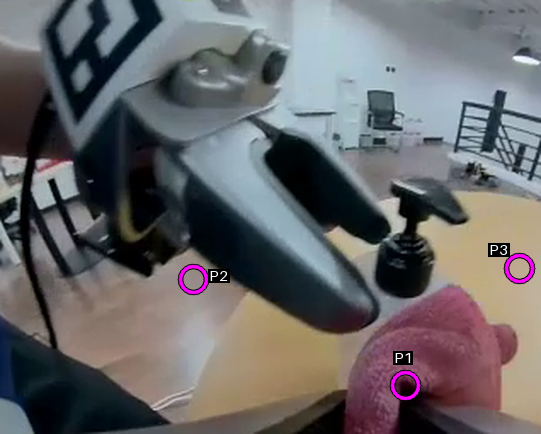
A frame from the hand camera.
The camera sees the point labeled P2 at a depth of 169 cm.
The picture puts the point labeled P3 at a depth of 24 cm.
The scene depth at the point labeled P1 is 7 cm.
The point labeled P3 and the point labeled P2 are 171 cm apart.
